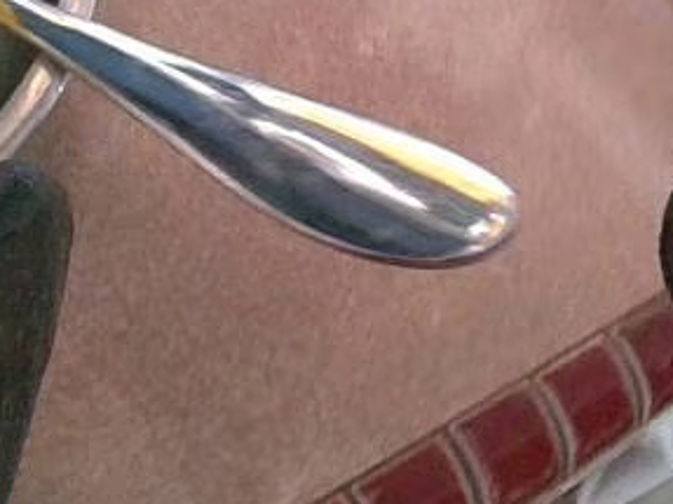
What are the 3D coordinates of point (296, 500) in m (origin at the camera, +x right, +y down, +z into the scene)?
(-0.006, 0.037, 0.146)

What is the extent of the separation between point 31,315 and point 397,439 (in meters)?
0.080

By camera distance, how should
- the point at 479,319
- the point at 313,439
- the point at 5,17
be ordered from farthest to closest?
the point at 479,319 > the point at 313,439 > the point at 5,17

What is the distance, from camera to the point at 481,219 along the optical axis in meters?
0.098

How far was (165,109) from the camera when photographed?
11.4cm

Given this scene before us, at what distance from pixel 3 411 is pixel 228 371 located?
0.071 m

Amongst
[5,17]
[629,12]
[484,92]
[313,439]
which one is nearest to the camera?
[5,17]

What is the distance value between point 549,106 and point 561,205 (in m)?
0.027

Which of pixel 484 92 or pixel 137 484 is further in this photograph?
pixel 484 92

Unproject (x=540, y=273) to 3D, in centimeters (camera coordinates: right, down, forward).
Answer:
(3.8, 0.4, 18.1)

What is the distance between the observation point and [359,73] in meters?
0.196

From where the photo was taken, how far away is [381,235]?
0.327ft

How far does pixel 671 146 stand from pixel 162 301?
12.2 cm

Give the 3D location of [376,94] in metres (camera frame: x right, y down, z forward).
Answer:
(0.008, -0.033, 0.194)

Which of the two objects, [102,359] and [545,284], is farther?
[545,284]

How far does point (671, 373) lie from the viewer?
179 mm

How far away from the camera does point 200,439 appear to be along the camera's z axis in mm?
146

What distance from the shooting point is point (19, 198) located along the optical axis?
88mm

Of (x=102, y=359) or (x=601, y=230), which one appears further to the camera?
(x=601, y=230)

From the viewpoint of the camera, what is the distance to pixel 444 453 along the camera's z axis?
157 millimetres

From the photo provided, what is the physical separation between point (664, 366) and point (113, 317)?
0.101m

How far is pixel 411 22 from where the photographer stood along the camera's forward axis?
0.210m
